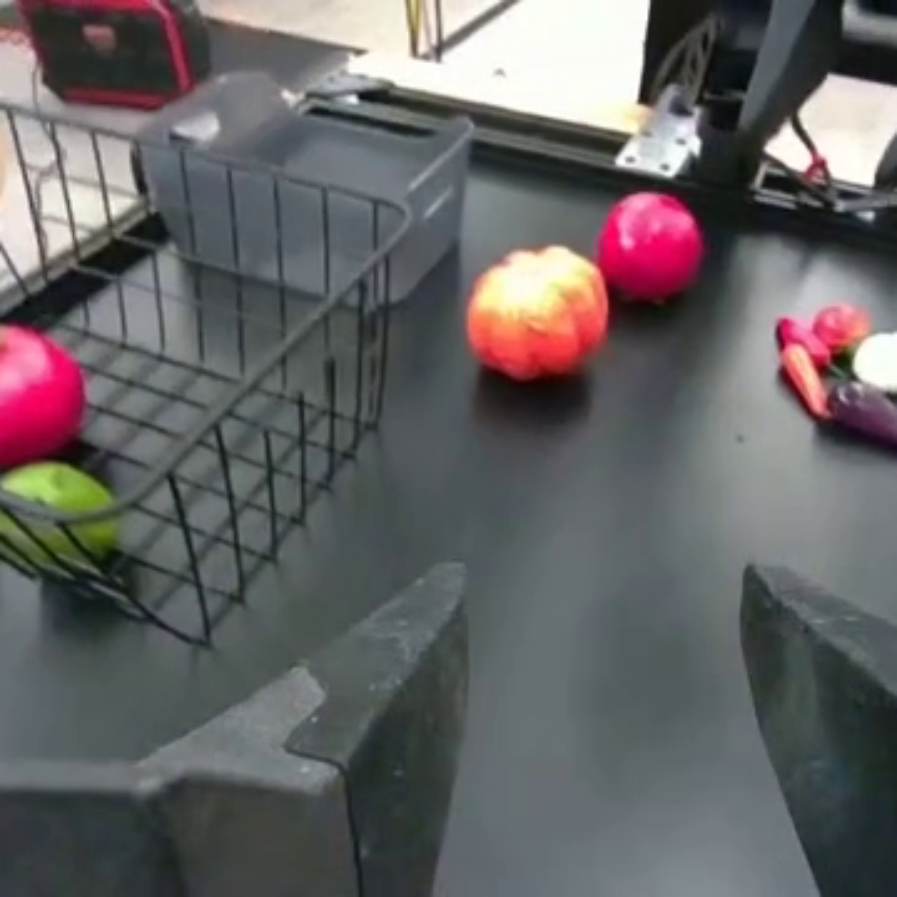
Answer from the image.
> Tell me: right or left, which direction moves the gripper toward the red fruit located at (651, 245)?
Right.
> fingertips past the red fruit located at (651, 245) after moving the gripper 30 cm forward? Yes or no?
No.
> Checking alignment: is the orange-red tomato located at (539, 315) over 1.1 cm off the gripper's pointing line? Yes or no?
Yes.
